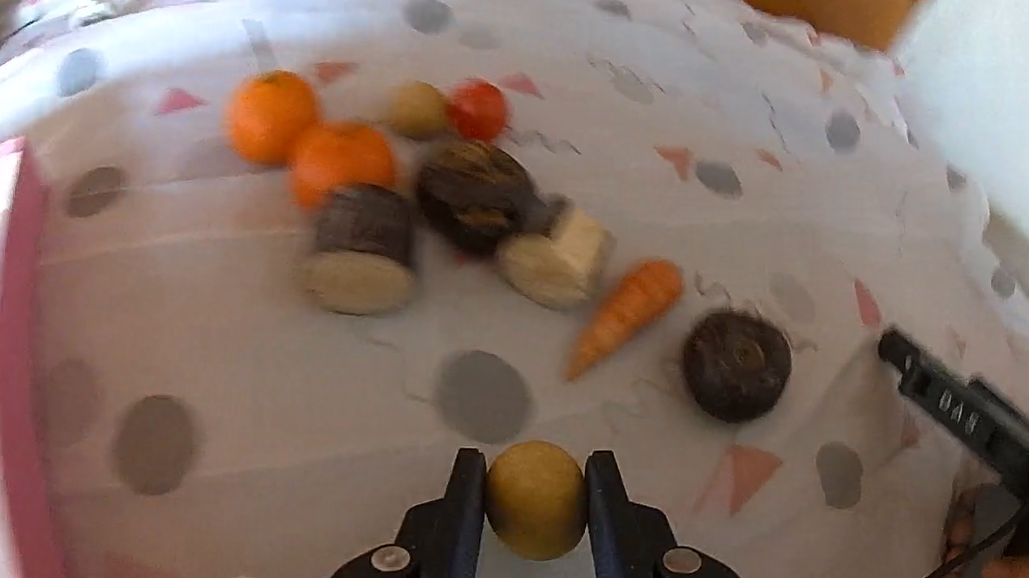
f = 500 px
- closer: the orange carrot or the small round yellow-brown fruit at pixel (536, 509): the small round yellow-brown fruit
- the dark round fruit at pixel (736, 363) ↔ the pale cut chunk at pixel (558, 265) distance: 7 cm
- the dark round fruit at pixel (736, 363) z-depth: 16 cm
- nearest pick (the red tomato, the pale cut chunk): the pale cut chunk
